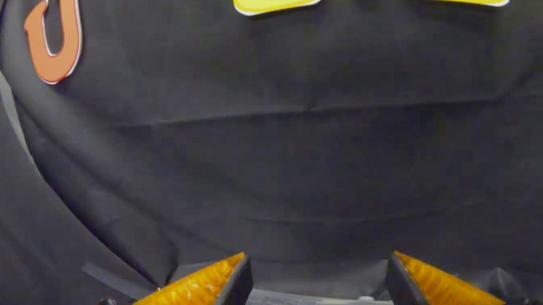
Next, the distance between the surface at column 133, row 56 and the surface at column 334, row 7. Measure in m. 0.335 meters.
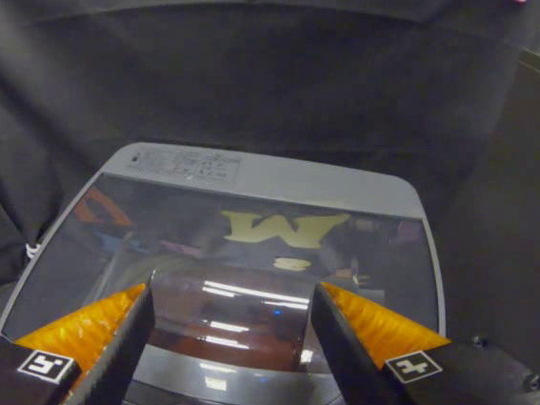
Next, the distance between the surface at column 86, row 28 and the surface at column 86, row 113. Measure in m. 0.233 meters.
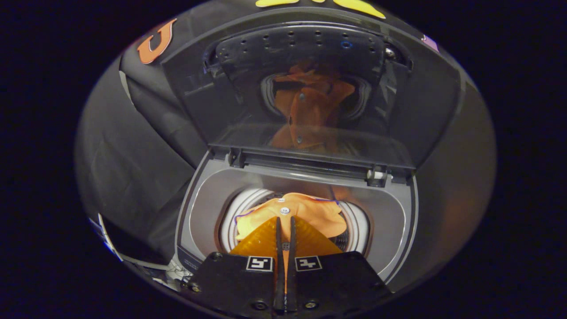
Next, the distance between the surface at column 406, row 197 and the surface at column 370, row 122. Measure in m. 0.133 meters.
